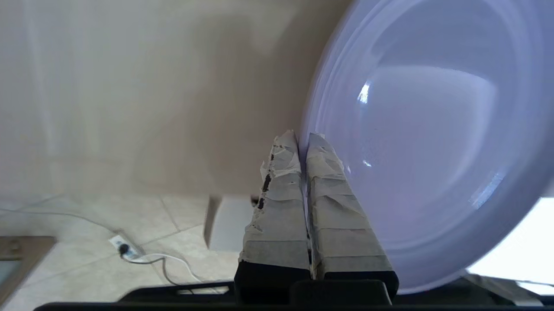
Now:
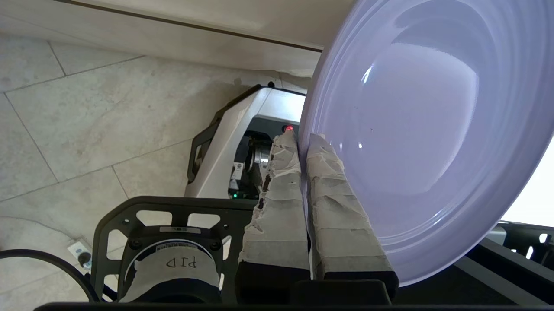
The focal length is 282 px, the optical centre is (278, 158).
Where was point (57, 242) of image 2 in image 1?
[100, 234]
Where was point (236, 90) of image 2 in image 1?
hidden
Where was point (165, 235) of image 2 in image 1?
out of view
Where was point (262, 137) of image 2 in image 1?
hidden
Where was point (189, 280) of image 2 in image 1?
out of view
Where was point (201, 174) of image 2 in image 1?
hidden
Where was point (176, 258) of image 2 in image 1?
out of view
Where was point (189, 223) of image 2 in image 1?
out of view
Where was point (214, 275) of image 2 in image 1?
out of view
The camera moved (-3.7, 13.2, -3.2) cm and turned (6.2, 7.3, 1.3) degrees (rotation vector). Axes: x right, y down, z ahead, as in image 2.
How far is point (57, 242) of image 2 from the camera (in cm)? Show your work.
Same point in image 1: (100, 234)
Lens distortion: small
Corrected for the turn = (100, 234) rotated by (-6.2, -7.3, -1.3) degrees = (39, 282)
Disparity in y = 282 - 242 = 40 px
Pixels from centre = 282 - 158 = 124 px
Depth = (focal length * move down - pixels from centre * move ahead) / disparity = (282 * 13.2 - 124 * (-3.2)) / 40 = (3722.4 - (-396.8)) / 40 = 4119.2 / 40 = 103.0 cm
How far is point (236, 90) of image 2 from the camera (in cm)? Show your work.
Same point in image 1: hidden, so can't triangulate
Depth ~ 106.9 cm
